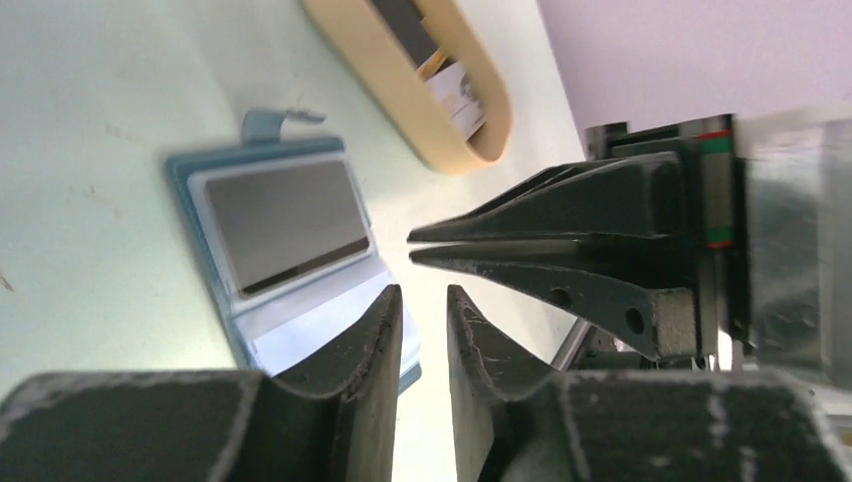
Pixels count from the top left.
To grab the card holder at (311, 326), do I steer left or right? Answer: left
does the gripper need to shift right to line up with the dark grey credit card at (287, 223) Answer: no
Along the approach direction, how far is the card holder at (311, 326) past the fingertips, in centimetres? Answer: 2.3
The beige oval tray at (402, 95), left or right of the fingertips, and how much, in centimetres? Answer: 1.4 left
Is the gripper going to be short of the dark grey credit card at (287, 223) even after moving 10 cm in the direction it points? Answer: no
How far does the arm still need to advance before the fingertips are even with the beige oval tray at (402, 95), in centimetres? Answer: 16.5
